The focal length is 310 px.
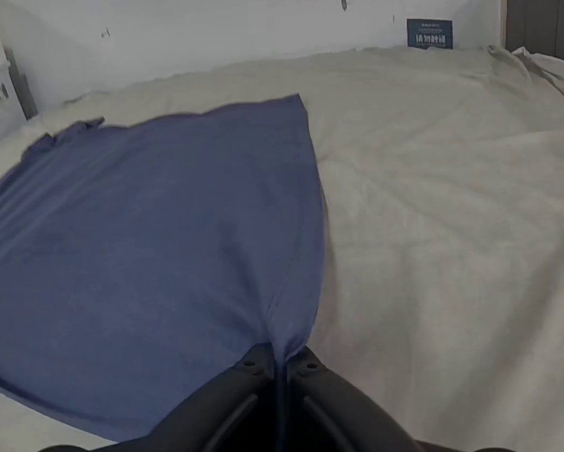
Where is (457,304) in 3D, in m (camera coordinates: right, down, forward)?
(0.109, 0.050, 0.169)

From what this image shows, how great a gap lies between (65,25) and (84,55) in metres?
0.189

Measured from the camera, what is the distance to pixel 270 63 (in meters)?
0.840

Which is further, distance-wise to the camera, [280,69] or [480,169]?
[280,69]

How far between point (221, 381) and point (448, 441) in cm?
11.8

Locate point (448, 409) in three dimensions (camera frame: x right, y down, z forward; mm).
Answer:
(83, 93, 123)

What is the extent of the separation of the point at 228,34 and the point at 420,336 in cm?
115.5

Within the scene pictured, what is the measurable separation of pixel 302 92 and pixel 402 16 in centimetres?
71.6

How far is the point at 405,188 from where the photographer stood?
0.873 ft

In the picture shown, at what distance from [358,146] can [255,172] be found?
5.01 inches

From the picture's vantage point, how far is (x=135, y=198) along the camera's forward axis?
0.931ft

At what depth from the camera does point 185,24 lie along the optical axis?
0.961m

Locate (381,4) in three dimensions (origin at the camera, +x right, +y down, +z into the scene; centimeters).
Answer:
(34.3, -76.2, 84.5)

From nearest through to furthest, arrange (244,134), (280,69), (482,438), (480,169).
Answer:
1. (482,438)
2. (480,169)
3. (244,134)
4. (280,69)

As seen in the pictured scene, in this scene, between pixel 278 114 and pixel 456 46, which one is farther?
pixel 456 46

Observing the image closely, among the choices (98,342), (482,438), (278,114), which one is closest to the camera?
(482,438)

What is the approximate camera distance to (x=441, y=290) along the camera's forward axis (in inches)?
7.07

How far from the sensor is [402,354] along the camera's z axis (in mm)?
153

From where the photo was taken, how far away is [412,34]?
0.895 metres

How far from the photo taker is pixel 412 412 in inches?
5.01

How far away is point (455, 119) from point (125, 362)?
44.4 centimetres

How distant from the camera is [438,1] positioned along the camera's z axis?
79.6cm

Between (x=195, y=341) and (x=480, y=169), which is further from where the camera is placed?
(x=480, y=169)
